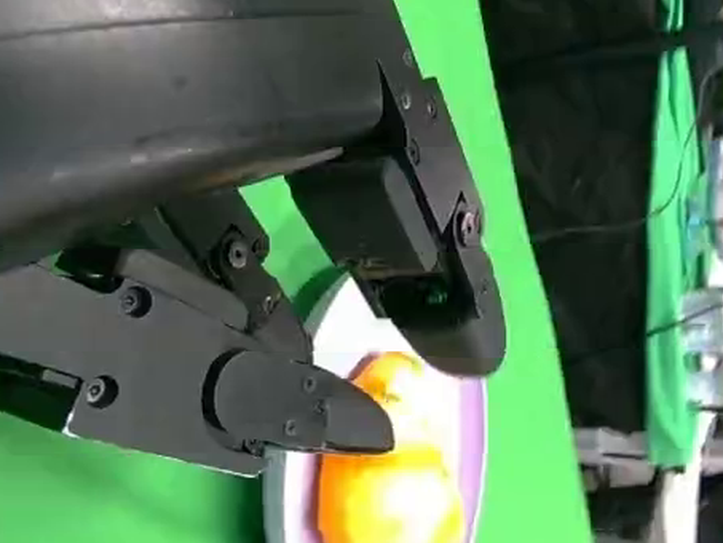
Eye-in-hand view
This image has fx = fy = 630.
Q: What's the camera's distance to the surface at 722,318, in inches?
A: 36.0 inches.
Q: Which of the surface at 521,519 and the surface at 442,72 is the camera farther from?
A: The surface at 521,519.
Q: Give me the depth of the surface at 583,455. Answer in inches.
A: 42.5 inches.
